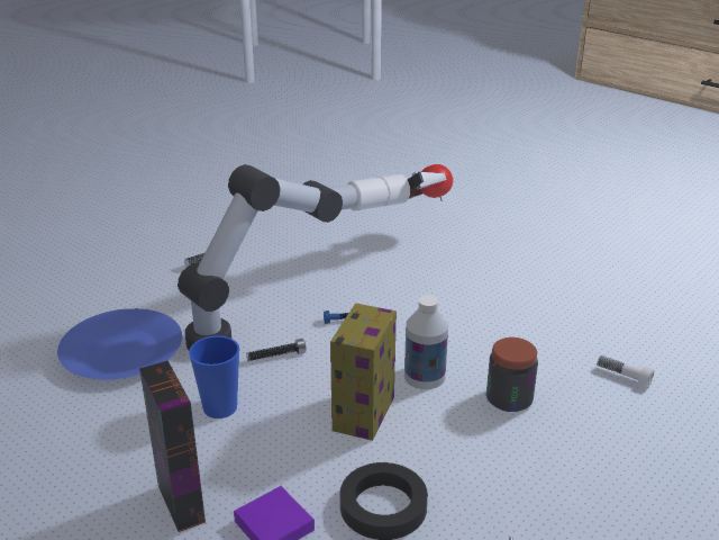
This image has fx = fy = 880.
> Give the 3D distance separating the box at 363,370 and the bolt at 628,370. Tell me briefly.
roughly 0.45 m
> Can you tell if the bolt at 628,370 is more than 3.1 m away from the camera? (yes/no)
No.
> How much distance lies between the surface at 407,482 and the surface at 434,359, point to point? Answer in a sentence.
It's about 0.24 m.
> Which is farther out, the surface at 665,35 or the box at 363,370? Tell me briefly.
Farther: the surface at 665,35
> Checking: how far is the surface at 665,35 from the surface at 214,394? Answer in a sentence.
The distance is about 1.75 m.
> Can you estimate how far the surface at 610,401 is from the surface at 389,495? Tell me briefly.
Approximately 0.40 m.
> What's the depth to the surface at 357,321? Answer in a sentence.
That's 1.25 m.
